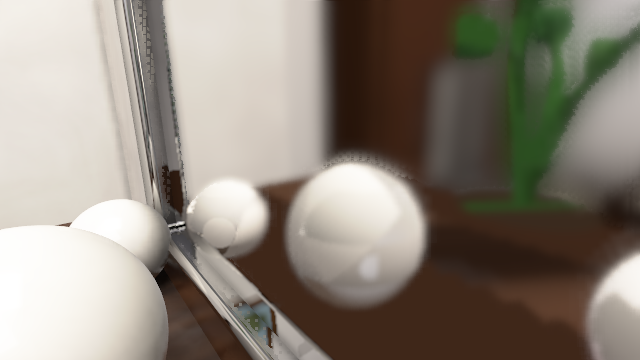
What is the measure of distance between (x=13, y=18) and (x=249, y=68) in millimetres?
1469

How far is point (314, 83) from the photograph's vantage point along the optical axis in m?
0.134

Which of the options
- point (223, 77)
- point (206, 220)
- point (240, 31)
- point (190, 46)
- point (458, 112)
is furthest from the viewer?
point (206, 220)

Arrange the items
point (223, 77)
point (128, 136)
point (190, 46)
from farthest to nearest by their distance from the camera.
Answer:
point (128, 136)
point (190, 46)
point (223, 77)

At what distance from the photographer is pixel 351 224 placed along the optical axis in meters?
0.131

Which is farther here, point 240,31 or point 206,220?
point 206,220

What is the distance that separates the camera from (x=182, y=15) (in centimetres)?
24.3

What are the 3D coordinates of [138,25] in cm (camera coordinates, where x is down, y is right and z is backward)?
(-15.6, -18.3, -31.9)

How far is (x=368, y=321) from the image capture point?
5.24 inches

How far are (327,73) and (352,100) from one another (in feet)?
0.058

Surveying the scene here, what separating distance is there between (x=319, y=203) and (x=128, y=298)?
0.110m

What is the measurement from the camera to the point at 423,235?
0.104 meters

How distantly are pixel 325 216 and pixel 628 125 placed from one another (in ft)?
0.342

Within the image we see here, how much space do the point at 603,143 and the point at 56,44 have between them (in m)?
1.607

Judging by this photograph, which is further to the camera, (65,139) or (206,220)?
(65,139)

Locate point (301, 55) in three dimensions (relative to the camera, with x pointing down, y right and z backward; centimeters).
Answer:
(-5.4, -0.8, -13.7)

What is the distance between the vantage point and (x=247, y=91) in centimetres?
18.2

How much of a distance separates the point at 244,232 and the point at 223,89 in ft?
0.320

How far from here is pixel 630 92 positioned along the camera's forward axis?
2.39 inches

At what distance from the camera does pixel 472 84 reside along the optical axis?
8.3cm

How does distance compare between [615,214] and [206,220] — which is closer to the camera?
[615,214]

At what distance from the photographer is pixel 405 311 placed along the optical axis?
0.116 meters

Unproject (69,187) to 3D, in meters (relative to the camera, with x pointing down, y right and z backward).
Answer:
(0.031, -1.021, -1.287)
